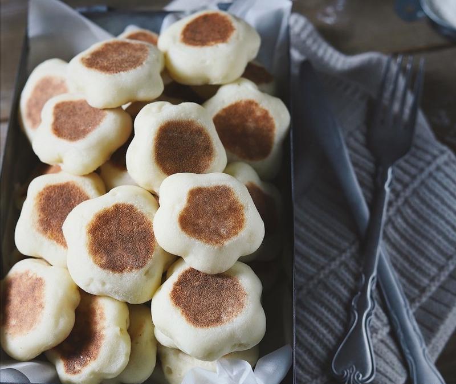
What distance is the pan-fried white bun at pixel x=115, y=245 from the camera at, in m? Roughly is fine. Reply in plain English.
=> From the viewpoint of this photo, the pan-fried white bun at pixel x=115, y=245 is 0.39 m away.
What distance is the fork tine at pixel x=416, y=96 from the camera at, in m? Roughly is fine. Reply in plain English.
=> From the viewpoint of this photo, the fork tine at pixel x=416, y=96 is 0.53 m away.
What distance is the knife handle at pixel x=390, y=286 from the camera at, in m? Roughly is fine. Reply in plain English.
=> From the viewpoint of this photo, the knife handle at pixel x=390, y=286 is 0.48 m away.
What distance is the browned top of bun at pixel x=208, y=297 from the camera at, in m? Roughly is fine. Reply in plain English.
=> From the viewpoint of this photo, the browned top of bun at pixel x=208, y=297 is 0.39 m away.
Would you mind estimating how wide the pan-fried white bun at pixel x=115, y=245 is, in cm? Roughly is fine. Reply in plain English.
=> The true width of the pan-fried white bun at pixel x=115, y=245 is 5 cm.
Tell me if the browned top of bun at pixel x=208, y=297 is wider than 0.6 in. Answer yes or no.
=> yes
